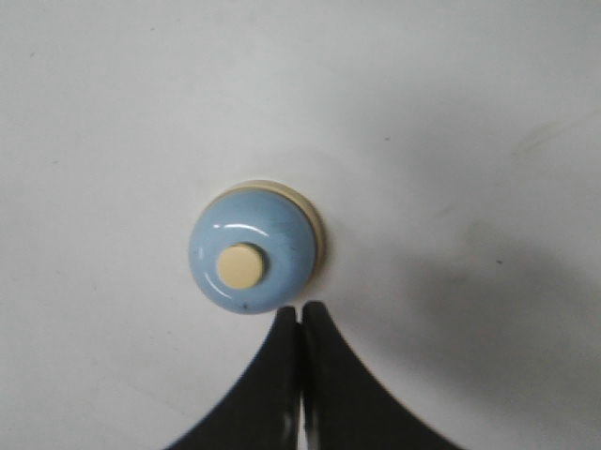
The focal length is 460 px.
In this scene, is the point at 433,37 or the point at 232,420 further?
the point at 433,37

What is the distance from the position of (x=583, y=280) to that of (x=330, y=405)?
0.19 meters

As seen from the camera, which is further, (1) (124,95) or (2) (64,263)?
(2) (64,263)

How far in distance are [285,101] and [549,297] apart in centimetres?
15.5

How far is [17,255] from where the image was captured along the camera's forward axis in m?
0.25

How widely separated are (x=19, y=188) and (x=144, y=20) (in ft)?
0.36

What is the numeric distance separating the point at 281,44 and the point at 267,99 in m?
0.03

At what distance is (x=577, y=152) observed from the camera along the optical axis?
0.21m

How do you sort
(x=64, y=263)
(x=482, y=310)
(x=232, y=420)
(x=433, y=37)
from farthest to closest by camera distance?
1. (x=64, y=263)
2. (x=482, y=310)
3. (x=433, y=37)
4. (x=232, y=420)

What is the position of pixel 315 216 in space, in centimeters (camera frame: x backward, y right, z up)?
(-22.3, 0.8, -0.1)

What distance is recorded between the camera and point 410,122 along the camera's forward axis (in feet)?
0.69

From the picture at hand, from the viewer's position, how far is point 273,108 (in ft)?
0.72

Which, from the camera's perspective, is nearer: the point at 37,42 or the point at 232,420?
the point at 232,420

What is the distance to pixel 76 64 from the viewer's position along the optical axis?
0.23m

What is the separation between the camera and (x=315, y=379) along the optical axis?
83 millimetres

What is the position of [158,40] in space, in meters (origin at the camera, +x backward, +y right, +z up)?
(-0.218, -0.065, 0.081)

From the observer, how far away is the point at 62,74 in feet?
0.74

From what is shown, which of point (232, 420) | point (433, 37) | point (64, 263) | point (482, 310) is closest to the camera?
point (232, 420)

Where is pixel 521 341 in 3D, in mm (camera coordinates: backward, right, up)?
(-225, 108, -62)

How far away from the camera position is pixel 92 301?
0.815 feet

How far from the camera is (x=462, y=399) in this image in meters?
0.23

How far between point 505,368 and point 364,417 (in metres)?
0.19

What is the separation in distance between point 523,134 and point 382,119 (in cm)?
6.2
